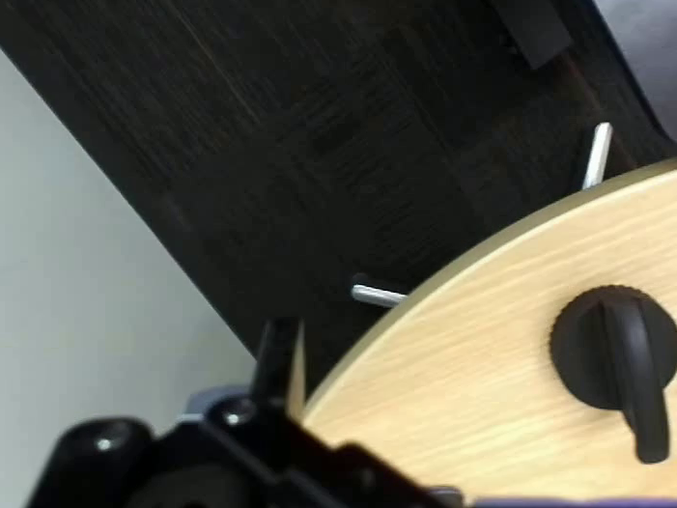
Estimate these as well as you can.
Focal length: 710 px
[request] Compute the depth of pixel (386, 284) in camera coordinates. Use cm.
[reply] 112.7
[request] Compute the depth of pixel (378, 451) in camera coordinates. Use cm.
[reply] 42.7
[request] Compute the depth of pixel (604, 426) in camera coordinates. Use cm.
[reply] 41.6
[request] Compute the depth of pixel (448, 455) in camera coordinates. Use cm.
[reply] 42.6
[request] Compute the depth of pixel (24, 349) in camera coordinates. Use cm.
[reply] 66.6
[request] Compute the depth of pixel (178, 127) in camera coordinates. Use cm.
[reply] 108.6
